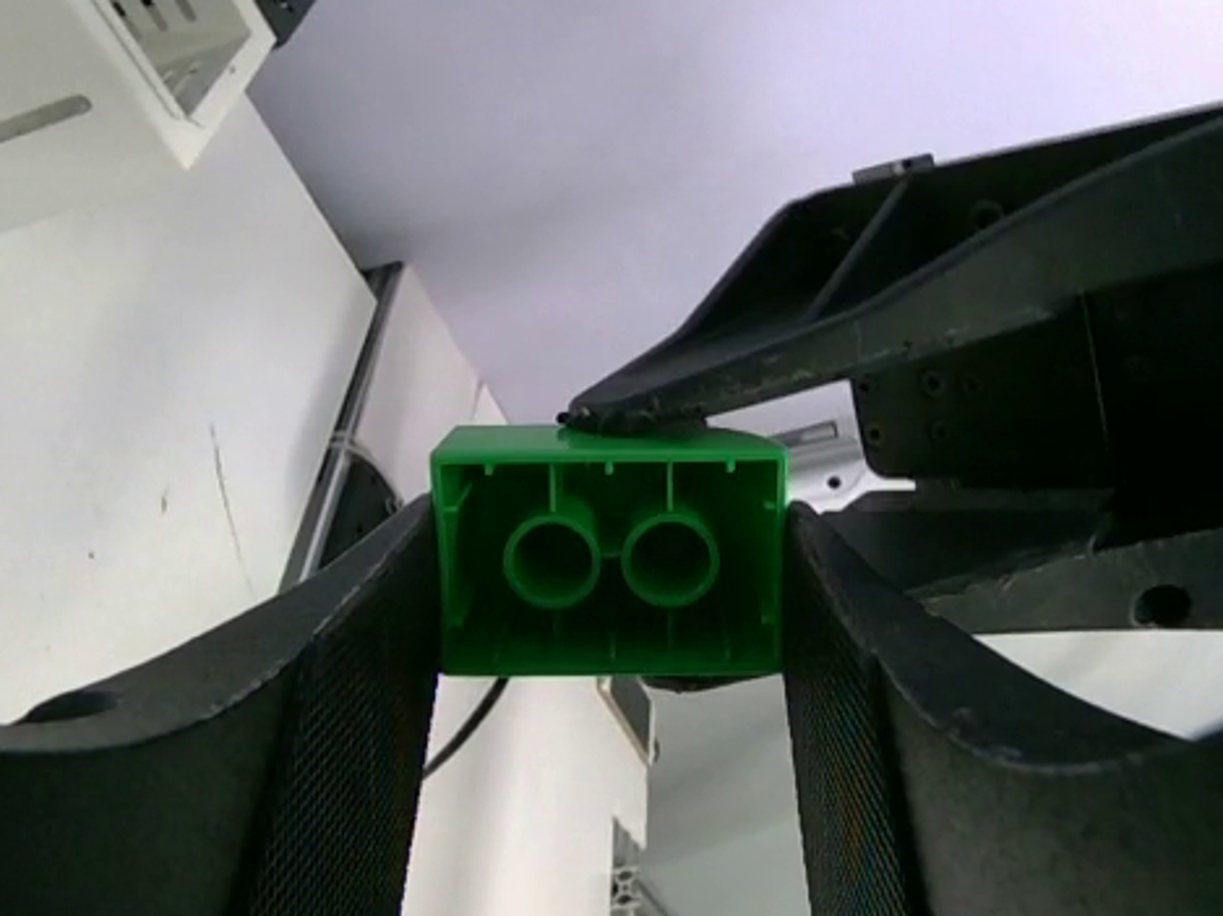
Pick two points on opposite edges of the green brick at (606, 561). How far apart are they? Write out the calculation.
Actual size ~ 3.2 cm
Opposite edges: (603, 675), (610, 438)
Size in the image = sqrt((610 - 603)**2 + (675 - 438)**2) = 237 px
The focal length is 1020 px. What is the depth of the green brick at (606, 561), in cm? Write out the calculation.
Depth = focal length * actual size / size in the image = 1020 * 3.2 / 237 = 13.8 cm
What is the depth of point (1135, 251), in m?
0.145
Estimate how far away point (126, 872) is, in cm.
5.7
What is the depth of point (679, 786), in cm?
159.7
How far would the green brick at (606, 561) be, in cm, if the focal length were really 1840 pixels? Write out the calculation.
Depth = focal length * actual size / size in the image = 1840 * 3.2 / 237 = 24.8 cm
